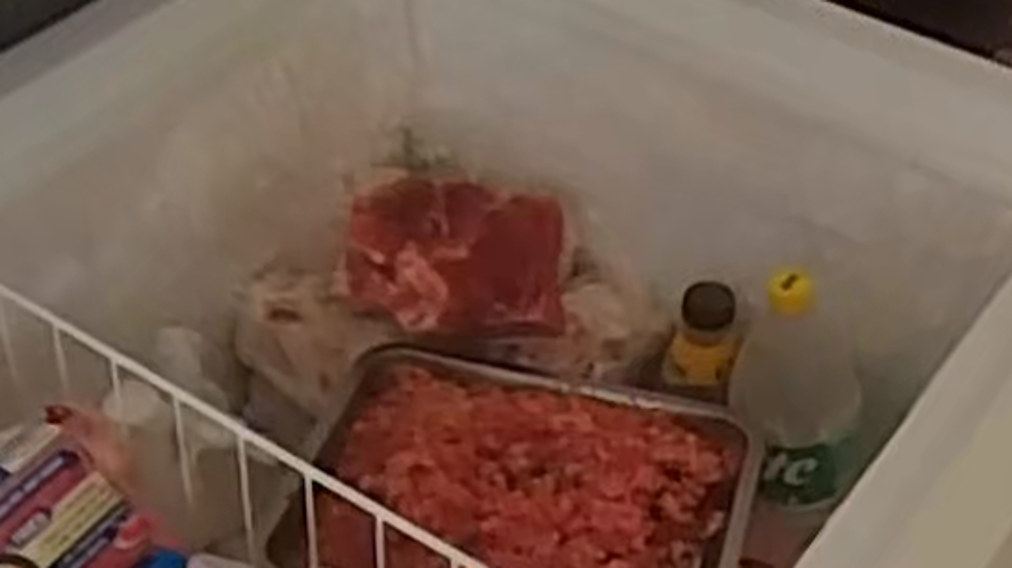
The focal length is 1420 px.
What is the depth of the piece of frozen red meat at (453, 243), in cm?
108.2
